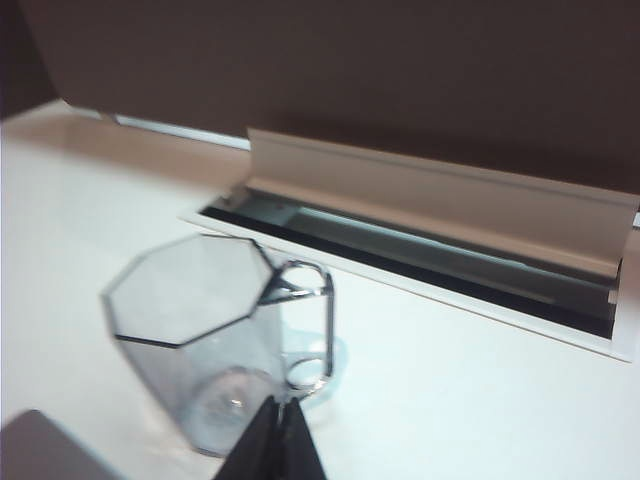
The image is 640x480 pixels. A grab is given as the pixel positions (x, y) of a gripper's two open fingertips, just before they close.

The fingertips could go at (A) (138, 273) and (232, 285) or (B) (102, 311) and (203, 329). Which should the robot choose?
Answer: B

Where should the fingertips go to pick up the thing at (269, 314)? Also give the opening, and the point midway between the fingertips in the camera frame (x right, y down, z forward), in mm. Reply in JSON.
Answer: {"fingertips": [[117, 356], [290, 293]], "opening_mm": 90, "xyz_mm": [-60, 44, 236]}

